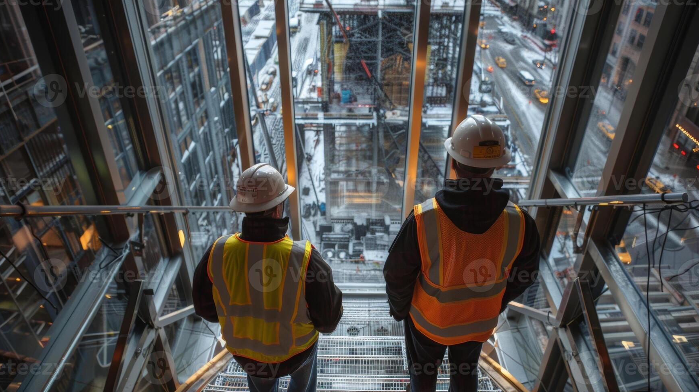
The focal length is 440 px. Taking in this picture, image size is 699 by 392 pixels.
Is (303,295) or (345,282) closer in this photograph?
(303,295)

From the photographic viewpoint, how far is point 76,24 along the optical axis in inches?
93.1

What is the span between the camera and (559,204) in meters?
2.59

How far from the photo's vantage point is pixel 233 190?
450 cm

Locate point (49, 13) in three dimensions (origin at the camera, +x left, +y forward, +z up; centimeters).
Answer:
(153, 223, 93)

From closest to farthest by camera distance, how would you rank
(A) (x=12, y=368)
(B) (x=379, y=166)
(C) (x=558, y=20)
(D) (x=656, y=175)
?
1. (A) (x=12, y=368)
2. (D) (x=656, y=175)
3. (C) (x=558, y=20)
4. (B) (x=379, y=166)

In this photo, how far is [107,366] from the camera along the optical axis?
2.77m

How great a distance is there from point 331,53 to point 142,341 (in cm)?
274

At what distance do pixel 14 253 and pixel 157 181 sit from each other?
1.48 meters

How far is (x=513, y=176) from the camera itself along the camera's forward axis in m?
4.20

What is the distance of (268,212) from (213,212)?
8.82 ft

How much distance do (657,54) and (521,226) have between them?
3.90 ft

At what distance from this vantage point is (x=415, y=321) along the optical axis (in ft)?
7.79

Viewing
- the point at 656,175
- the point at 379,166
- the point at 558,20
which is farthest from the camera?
the point at 379,166

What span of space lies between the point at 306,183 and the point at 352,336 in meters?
1.59

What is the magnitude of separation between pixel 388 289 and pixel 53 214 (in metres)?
1.58

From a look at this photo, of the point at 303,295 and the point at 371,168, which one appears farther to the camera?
the point at 371,168

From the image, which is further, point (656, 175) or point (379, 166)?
point (379, 166)

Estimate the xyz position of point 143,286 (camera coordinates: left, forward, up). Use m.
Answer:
(1.27, 2.69, -0.56)

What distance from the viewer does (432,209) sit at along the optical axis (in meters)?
2.05

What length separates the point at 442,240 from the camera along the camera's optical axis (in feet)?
6.74

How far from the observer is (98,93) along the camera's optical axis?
2.67m

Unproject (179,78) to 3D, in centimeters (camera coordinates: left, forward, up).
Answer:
(144, 370, 99)
